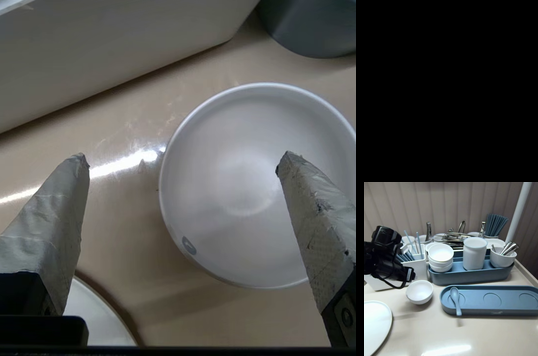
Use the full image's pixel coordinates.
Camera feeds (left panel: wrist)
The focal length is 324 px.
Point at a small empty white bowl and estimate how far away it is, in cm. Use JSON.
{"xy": [259, 183], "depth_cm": 24.0}
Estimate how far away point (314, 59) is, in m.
0.235
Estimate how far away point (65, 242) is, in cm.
9.5
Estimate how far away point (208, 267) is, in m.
0.180
